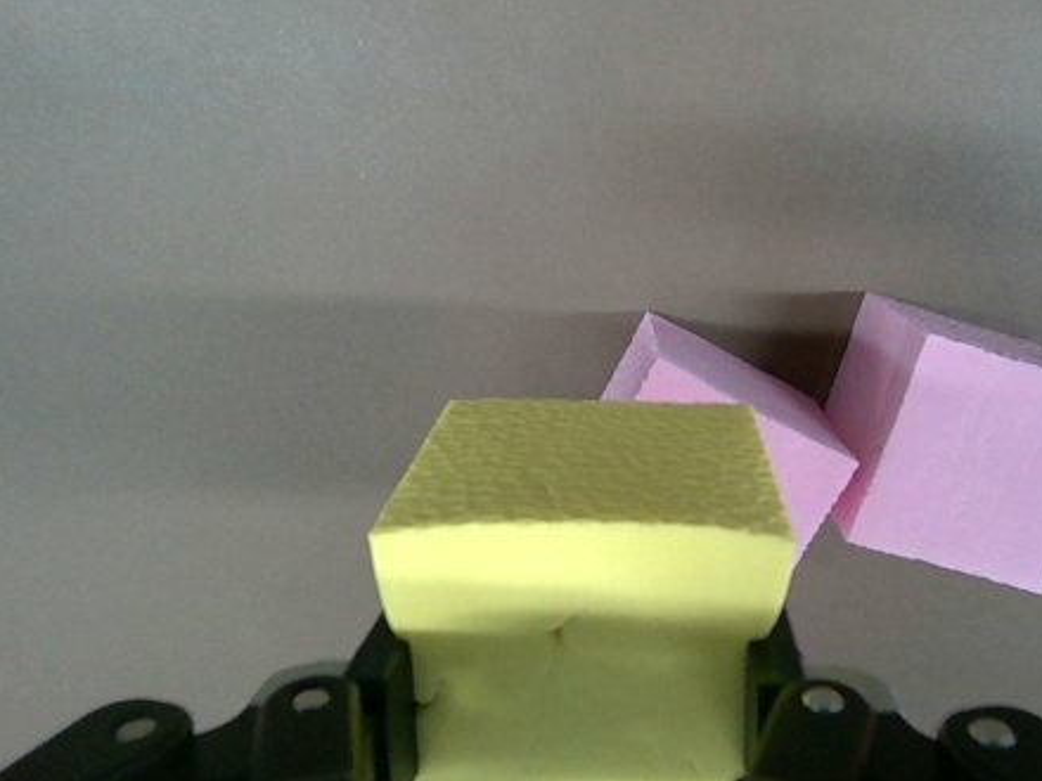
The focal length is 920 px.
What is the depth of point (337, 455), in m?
0.30
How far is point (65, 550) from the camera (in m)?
0.31
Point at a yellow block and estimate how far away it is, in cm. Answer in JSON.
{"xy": [583, 557], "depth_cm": 12.8}
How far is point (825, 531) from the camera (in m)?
0.32
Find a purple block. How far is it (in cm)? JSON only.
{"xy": [979, 436], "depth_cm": 24.8}
